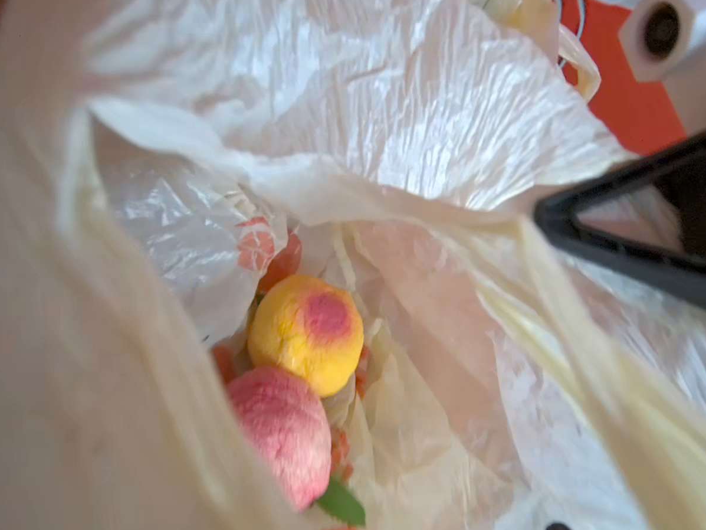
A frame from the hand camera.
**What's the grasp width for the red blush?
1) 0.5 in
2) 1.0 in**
2

